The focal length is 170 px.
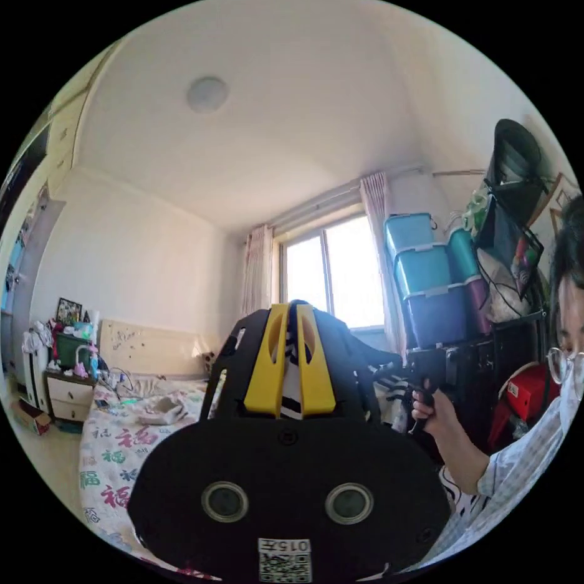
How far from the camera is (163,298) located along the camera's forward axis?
6.346 feet

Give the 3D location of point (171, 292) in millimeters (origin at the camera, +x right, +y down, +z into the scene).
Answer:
(-1641, -13, 2042)

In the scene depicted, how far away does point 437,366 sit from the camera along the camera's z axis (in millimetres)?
730

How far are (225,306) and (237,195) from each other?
5.663 ft

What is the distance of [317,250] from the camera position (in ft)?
8.265

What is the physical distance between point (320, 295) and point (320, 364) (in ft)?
7.385

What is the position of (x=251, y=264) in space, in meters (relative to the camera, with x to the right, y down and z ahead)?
(-0.643, -0.438, 2.716)

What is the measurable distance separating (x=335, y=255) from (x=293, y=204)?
1.057 meters

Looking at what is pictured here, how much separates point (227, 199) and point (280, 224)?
37.00 inches

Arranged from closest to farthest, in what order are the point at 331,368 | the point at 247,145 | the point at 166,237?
the point at 331,368 → the point at 247,145 → the point at 166,237

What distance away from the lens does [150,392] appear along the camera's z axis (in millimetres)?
1007

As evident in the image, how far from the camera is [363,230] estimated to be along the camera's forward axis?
2.136 metres

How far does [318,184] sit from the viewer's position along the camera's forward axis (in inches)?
84.33

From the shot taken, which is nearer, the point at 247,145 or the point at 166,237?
the point at 247,145

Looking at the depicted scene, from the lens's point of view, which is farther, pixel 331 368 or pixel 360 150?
pixel 360 150

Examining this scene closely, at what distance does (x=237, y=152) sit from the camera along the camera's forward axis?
62.84 inches

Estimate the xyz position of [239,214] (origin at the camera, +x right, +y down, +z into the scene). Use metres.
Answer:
(-0.864, -1.276, 2.630)

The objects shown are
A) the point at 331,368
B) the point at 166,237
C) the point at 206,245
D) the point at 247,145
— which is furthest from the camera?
the point at 206,245

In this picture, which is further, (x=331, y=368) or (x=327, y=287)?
(x=327, y=287)

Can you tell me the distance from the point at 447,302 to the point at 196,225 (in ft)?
10.746

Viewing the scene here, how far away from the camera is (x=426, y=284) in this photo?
94.1 cm

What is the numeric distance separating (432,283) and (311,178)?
1.953 m

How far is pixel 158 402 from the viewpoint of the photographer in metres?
0.746
